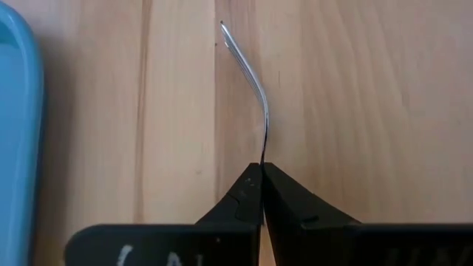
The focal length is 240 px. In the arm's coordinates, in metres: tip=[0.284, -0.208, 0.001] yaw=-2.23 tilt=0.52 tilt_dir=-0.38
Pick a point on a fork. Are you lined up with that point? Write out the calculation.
Fork: at (254, 88)
Where the gripper would land: (263, 176)
Error right in the picture ≈ -0.004 m
Error up in the picture ≈ 0.049 m
Picture right, in the arm's axes = (cos(yaw), sin(yaw)) = (cos(-2.23), sin(-2.23)) = (-0.612, -0.790)
Picture up, in the arm's axes = (-sin(yaw), cos(yaw)) = (0.790, -0.612)
Move = error right × picture right + error up × picture up = -0.004 × (-0.612, -0.790) + 0.049 × (0.790, -0.612) = (0.041, -0.027) m
Target = tip + move = (0.284, -0.208) + (0.041, -0.027) = (0.325, -0.235) m
Length of the move = √(0.041² + (-0.027)²) = 0.049 m
Lined up (within 0.02 m)? 0.049 ≥ 0.02, so no
